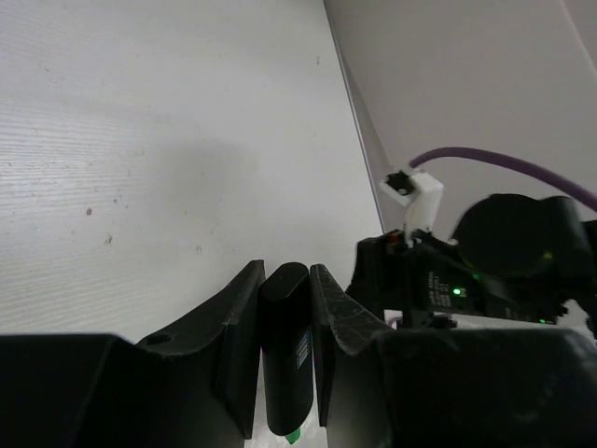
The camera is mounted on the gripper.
line length the surface at (86, 239) to the surface at (331, 270) (metres)	0.355
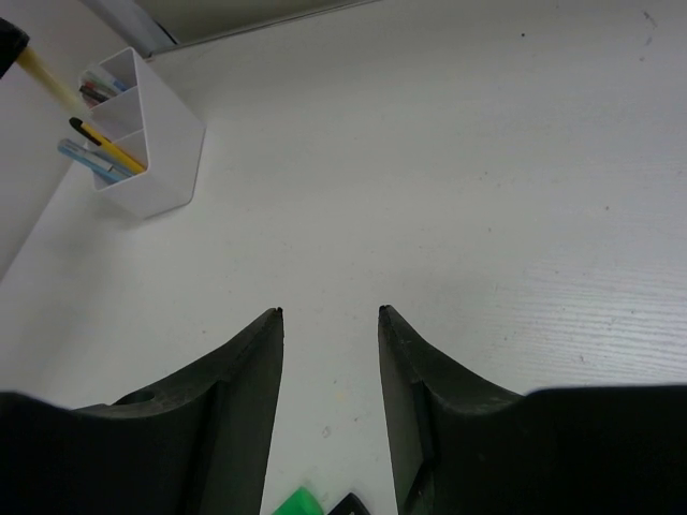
line length the surface at (273, 246) to the surface at (189, 390) (metres)	0.377
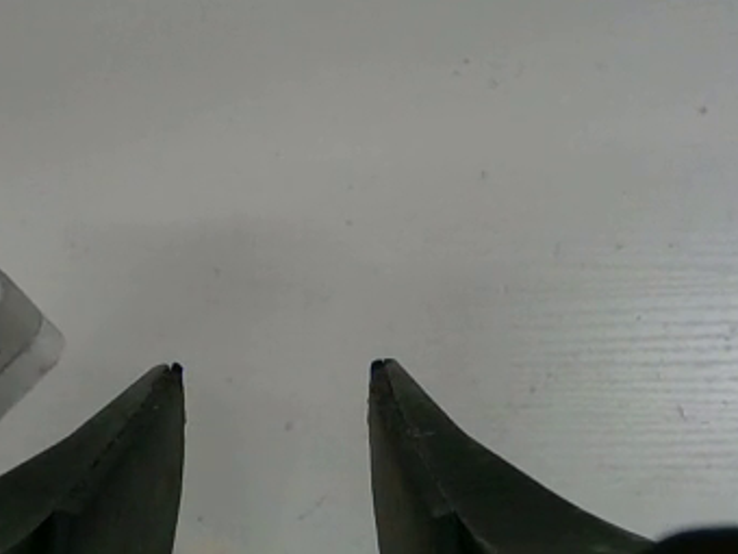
line length the surface at (252, 400) to the surface at (385, 266) (metres)	0.078
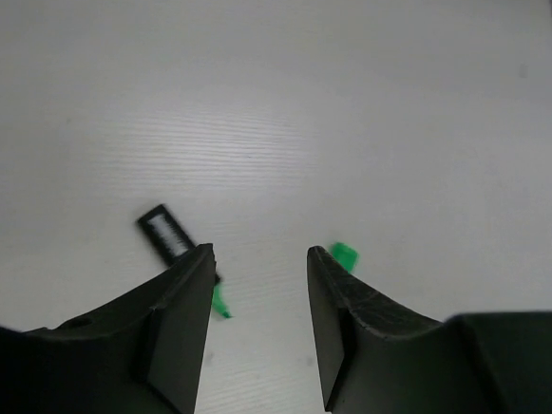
line length the surface at (273, 314) to the surface at (256, 391) (metres)	0.061
